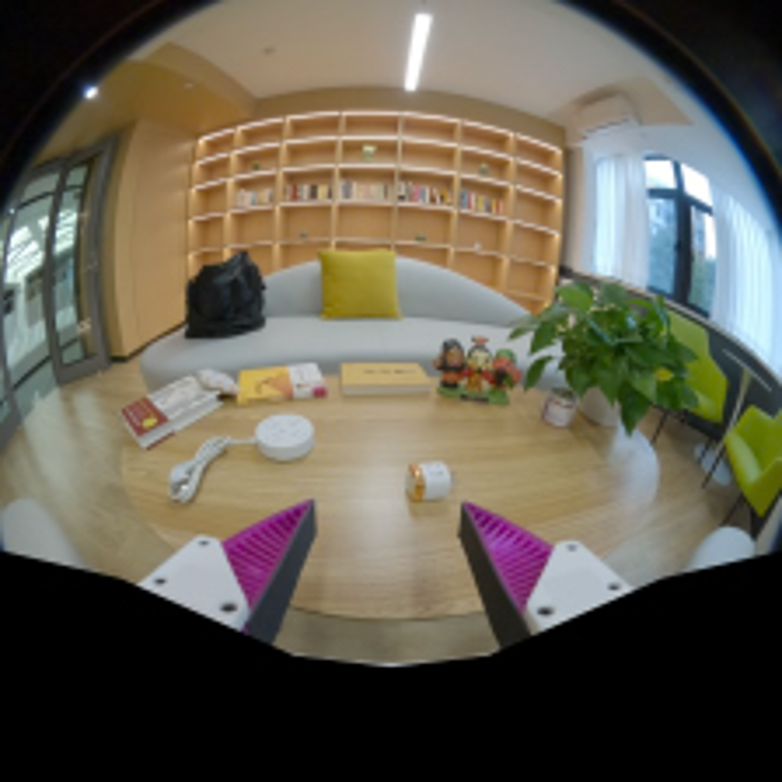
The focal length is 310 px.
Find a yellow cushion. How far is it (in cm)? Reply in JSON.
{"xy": [361, 284], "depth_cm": 143.2}
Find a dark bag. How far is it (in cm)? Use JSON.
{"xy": [225, 298], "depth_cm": 105.4}
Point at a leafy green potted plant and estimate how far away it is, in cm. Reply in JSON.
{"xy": [619, 347], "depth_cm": 47.3}
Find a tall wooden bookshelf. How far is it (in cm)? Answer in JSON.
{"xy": [480, 200], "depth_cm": 252.9}
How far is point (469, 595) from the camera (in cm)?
27.5
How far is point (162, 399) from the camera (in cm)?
50.7
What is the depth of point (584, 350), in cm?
58.7
